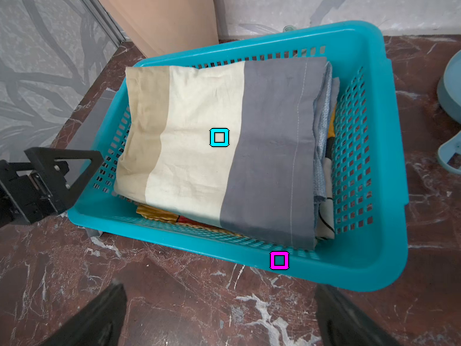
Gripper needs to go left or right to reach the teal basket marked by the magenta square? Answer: right
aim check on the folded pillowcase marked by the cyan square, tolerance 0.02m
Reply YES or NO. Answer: YES
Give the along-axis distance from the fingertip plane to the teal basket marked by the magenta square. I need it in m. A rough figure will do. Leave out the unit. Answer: 0.06
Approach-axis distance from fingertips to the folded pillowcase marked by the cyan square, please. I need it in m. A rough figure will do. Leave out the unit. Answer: 0.21
